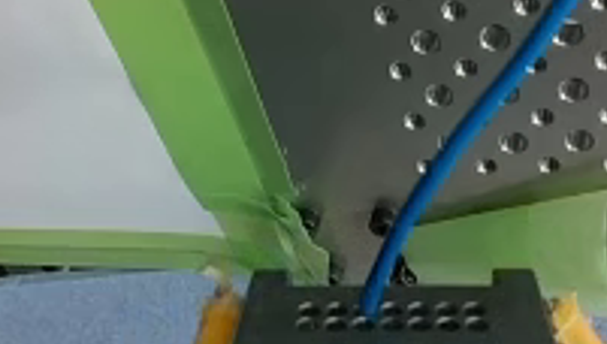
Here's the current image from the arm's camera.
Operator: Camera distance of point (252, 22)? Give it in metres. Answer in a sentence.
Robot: Along the camera's viewing axis, point (252, 22) is 0.278 m out.
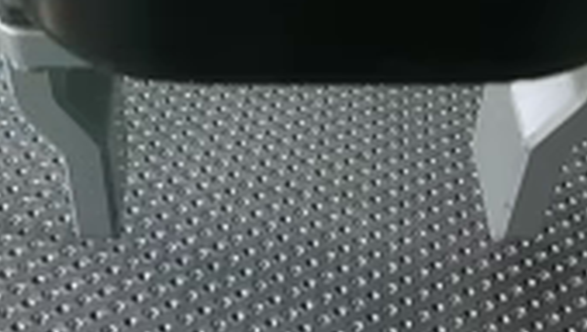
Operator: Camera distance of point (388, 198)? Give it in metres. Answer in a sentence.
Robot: Along the camera's viewing axis, point (388, 198) is 0.734 m out.
